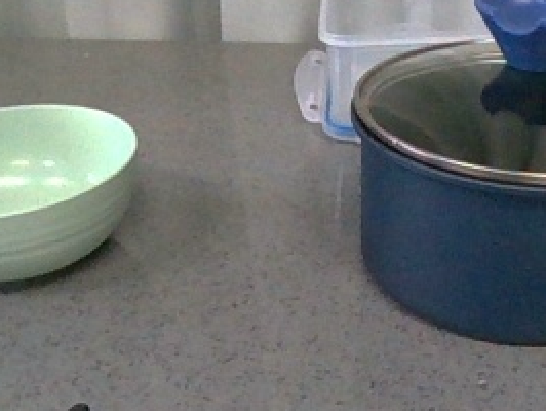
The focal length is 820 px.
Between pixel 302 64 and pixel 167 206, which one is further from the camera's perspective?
pixel 302 64

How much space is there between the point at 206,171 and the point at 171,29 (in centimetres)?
30.1

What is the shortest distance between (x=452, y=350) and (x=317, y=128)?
0.26 meters

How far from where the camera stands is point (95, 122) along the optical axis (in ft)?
1.57

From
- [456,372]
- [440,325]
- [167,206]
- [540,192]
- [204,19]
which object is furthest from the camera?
[204,19]

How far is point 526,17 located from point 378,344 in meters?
0.16

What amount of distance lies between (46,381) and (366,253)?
0.16m

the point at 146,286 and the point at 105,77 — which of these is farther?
the point at 105,77

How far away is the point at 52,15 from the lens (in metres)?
0.81

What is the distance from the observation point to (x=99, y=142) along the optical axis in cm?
48.1

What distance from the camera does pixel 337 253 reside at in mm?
439

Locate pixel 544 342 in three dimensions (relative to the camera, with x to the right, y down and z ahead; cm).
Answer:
(12.3, 6.2, 35.8)

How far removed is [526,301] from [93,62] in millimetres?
501

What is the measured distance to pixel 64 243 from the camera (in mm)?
407

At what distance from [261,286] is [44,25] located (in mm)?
502

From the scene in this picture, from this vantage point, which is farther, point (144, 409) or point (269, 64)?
point (269, 64)

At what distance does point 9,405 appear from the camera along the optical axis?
350 mm

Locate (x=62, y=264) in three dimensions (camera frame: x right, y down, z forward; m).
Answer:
(-0.104, 0.030, 0.419)

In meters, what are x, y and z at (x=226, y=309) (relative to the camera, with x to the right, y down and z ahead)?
(-0.022, 0.051, 0.401)

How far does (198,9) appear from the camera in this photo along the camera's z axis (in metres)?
0.80

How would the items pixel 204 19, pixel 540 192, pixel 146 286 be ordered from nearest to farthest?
pixel 540 192 < pixel 146 286 < pixel 204 19

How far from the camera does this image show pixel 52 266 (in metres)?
0.42

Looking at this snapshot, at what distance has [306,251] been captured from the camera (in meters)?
0.44
